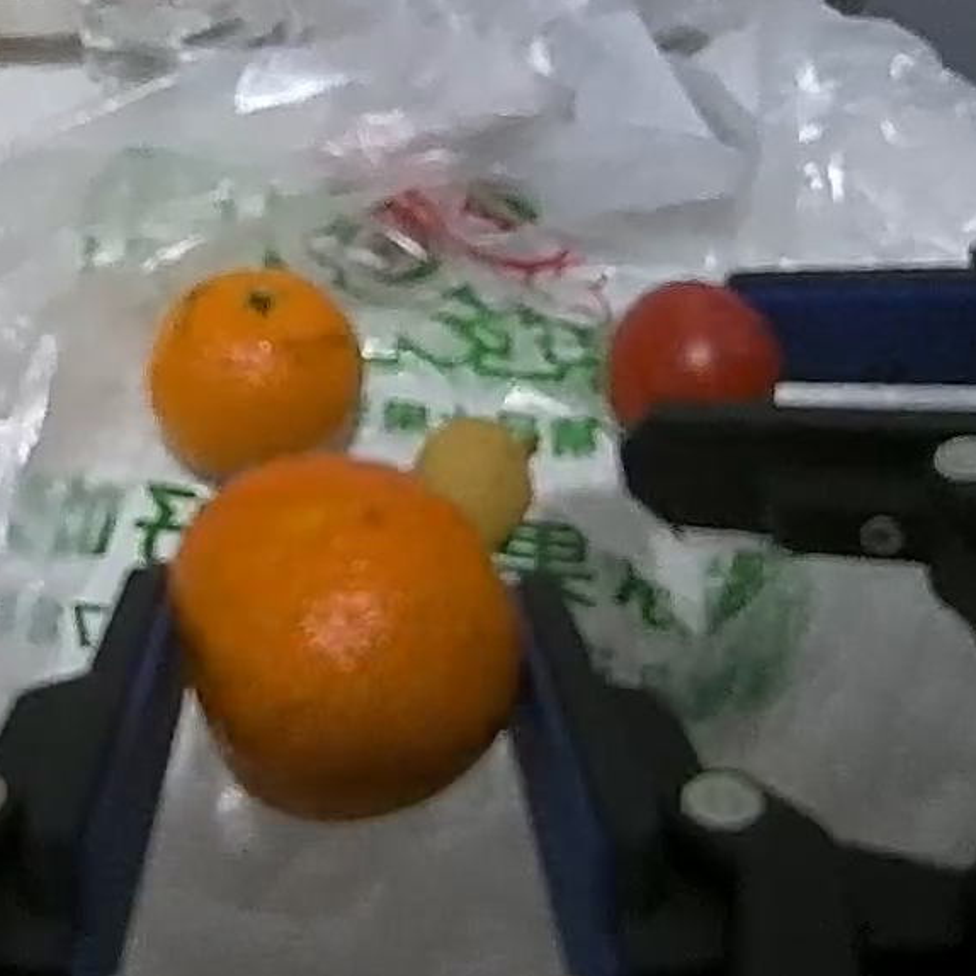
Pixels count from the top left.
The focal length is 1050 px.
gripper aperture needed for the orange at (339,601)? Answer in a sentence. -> It measures about 3.3 centimeters.
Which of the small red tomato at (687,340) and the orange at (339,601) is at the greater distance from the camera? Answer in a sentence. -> The small red tomato lies farther out.
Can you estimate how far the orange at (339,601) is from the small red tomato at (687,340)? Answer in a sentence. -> I'd say 6.8 centimeters.
